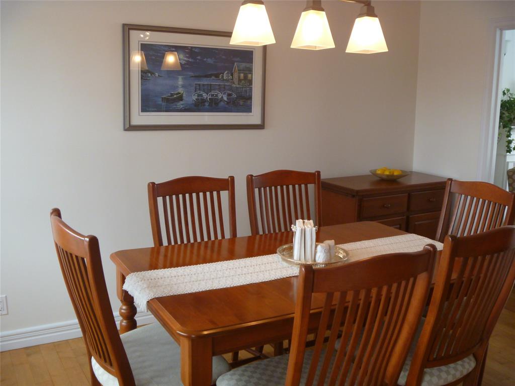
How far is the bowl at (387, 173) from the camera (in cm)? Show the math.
Edge pixels: (370, 171), (405, 176)
Actual size ≈ 26.3 cm
Size in the image = √((405 − 370)² + (176 − 171)²) = 35 px
Focal length ≈ 520 px
Distance = focal length × actual size / size in the image = 520 × 26.3 / 35 = 390.7 cm
